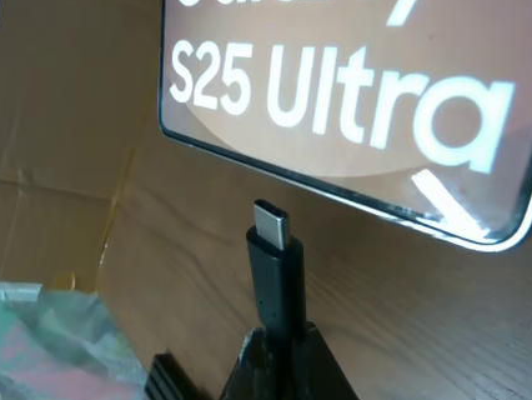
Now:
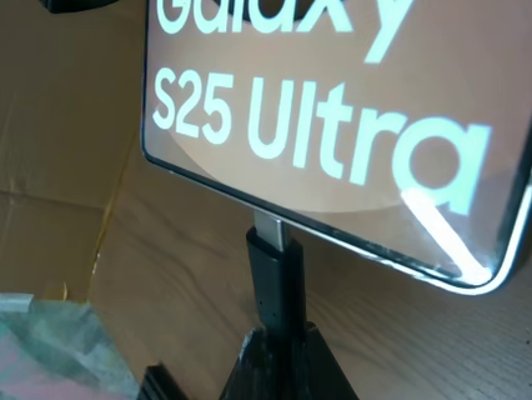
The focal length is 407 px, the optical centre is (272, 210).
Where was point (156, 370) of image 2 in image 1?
[164, 358]
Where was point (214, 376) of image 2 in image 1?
[221, 364]
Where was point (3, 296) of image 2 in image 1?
[12, 286]
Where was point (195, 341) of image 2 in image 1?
[202, 330]
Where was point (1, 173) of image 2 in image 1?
[10, 163]
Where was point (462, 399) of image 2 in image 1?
[469, 384]
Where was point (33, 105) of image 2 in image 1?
[40, 96]
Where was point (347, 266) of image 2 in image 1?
[354, 254]
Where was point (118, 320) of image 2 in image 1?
[125, 309]
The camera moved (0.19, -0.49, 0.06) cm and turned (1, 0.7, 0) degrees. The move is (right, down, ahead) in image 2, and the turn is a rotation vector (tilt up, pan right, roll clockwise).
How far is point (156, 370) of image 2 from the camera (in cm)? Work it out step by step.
Match in image 1: (164, 358)
Lens distortion: small
Without the rotation = (164, 358) rotated by (-1, -0.7, 0) degrees = (158, 367)
Shift in y = 367 - 370 = -3 px, too small to triangulate
Estimated depth ≈ 60.4 cm
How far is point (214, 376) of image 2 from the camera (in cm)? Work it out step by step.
Match in image 1: (221, 364)
Lens distortion: small
Without the rotation = (221, 364) rotated by (-1, -0.7, 0) degrees = (216, 372)
Shift in y = 372 - 376 = -4 px, too small to triangulate
Estimated depth ≈ 50.8 cm
